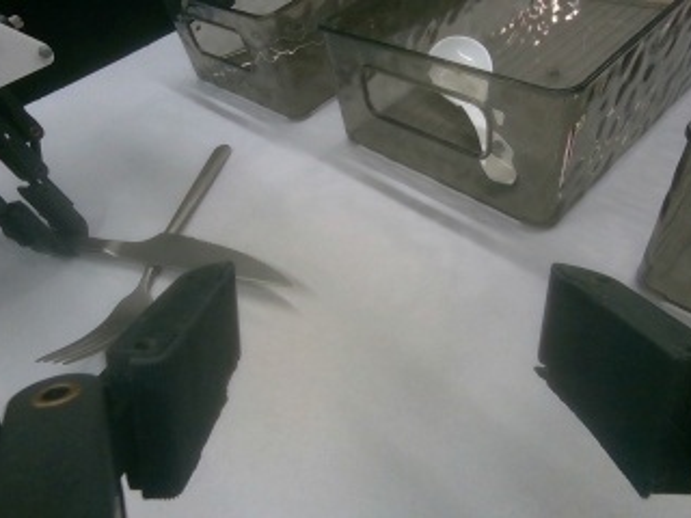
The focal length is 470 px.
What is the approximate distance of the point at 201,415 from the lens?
0.078m

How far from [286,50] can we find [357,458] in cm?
25.1

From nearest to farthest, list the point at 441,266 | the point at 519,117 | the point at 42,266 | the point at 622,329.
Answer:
the point at 622,329 < the point at 519,117 < the point at 441,266 < the point at 42,266

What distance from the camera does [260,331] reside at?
22.7 cm

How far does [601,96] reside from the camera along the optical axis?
0.194m

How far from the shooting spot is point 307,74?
1.065ft

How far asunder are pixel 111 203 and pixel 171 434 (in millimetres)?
293

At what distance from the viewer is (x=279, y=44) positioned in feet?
0.983

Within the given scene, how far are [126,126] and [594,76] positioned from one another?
35.0cm

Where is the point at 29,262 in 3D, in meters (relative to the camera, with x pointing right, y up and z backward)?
(-0.202, -0.002, -0.297)

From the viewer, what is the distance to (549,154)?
0.657 ft

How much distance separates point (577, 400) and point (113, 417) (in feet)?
0.263

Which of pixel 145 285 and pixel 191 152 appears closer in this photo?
pixel 145 285

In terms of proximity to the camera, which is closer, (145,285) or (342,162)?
(145,285)

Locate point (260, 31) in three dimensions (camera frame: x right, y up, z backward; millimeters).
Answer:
(-54, 144, -296)

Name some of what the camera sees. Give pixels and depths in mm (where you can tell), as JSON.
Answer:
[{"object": "knife", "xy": [186, 255], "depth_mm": 269}, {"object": "fork", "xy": [122, 314]}]

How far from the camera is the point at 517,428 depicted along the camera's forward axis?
6.89 inches

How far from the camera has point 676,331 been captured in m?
0.072
